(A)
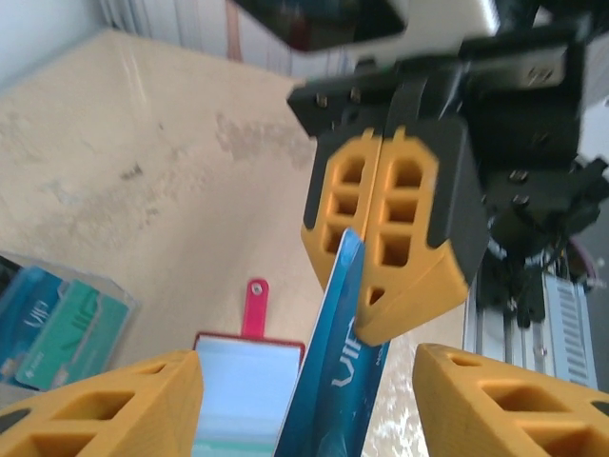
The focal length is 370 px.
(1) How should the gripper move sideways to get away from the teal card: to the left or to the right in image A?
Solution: right
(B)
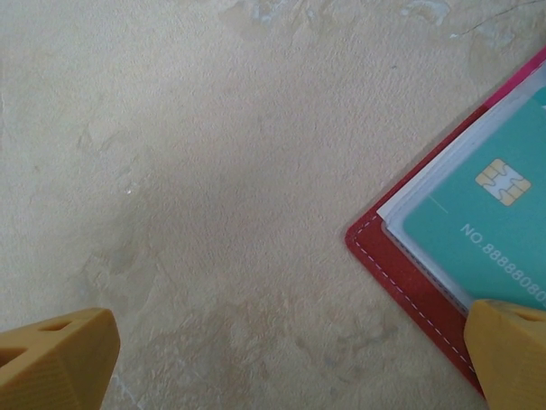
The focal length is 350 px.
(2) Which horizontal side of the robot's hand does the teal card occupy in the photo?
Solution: right
